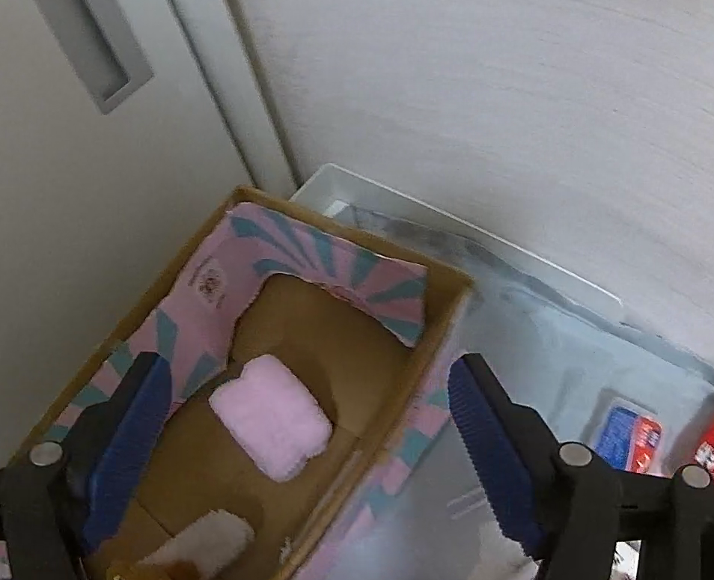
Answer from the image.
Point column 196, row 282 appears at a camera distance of 28.7 cm.
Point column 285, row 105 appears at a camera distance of 33.6 cm.
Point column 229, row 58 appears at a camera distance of 29.3 cm.
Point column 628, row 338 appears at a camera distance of 29.0 cm.
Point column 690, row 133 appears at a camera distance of 16.0 cm.
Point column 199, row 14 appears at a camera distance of 25.8 cm.
